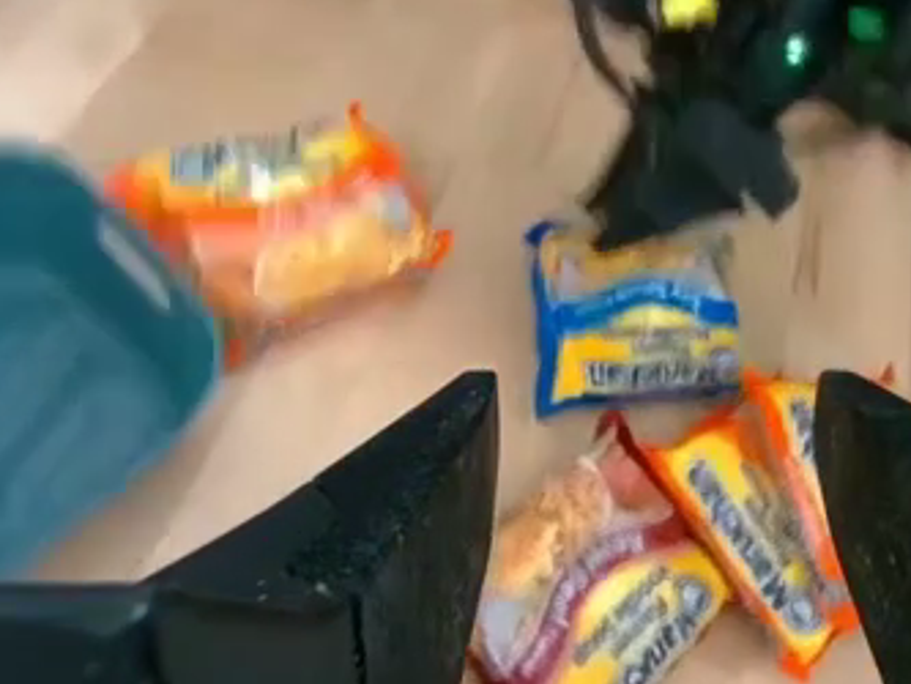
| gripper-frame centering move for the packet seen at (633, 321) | Right by 2.2 cm; down by 14.8 cm. |
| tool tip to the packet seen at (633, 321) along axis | 34.9 cm. |
